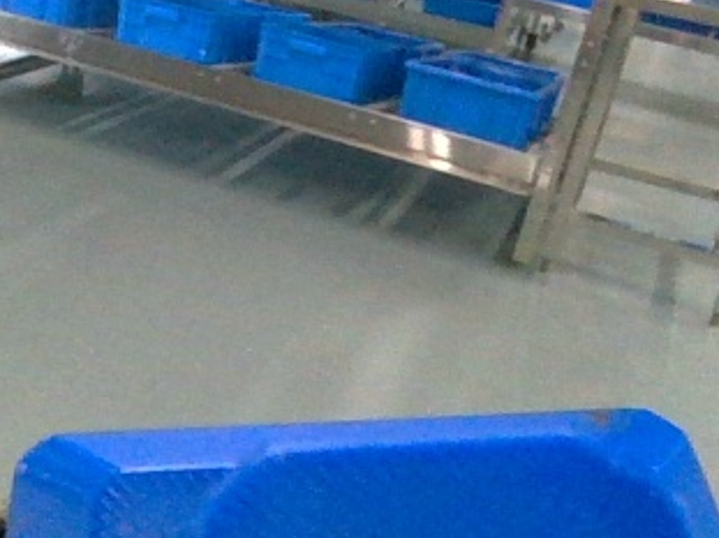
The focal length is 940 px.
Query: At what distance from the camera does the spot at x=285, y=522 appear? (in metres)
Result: around 0.066 m
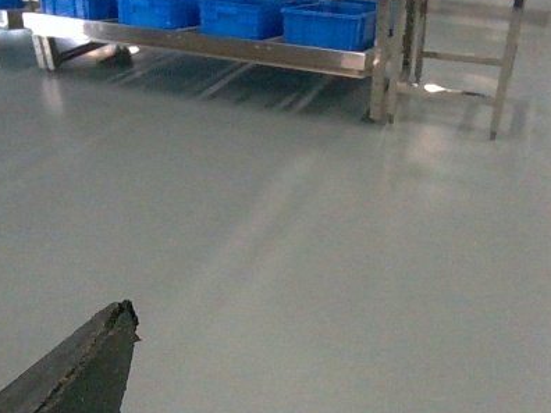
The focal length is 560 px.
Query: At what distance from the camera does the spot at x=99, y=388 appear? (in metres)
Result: around 0.087 m
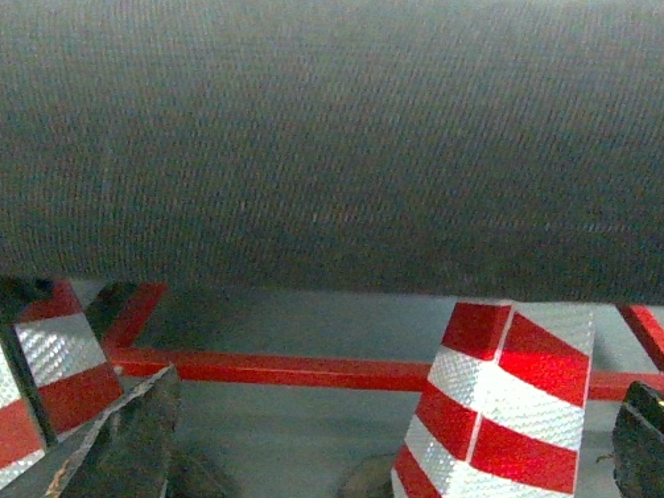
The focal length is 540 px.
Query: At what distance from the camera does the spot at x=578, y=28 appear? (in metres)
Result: around 0.133 m
